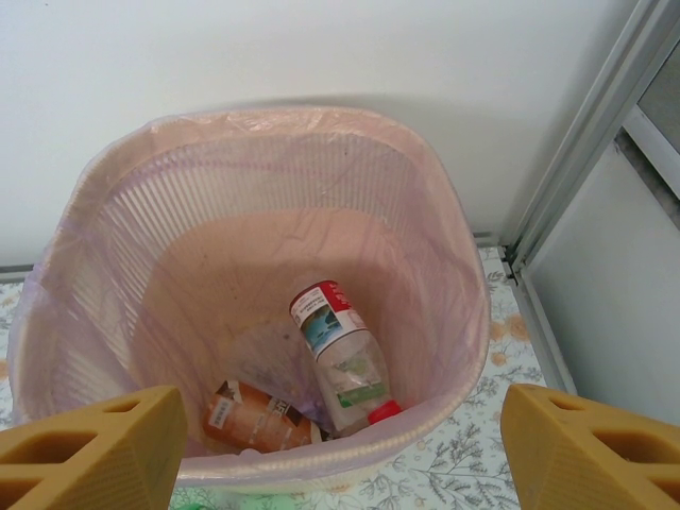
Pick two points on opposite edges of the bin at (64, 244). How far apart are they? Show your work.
Physical size ≈ 24.7 cm
Opposite edges: (21, 297), (488, 297)
Size in pixels = 488 - 21 = 467 px
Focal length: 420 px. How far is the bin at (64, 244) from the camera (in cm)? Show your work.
Distance from the camera = focal length · physical size / size in pixels = 420 · 24.7 / 467 = 22.2 cm
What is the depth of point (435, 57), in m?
0.429
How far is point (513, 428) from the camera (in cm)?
8.9
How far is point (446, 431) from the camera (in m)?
0.467
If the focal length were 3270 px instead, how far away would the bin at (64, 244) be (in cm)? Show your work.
Distance from the camera = focal length · physical size / size in pixels = 3270 · 24.7 / 467 = 173.0 cm
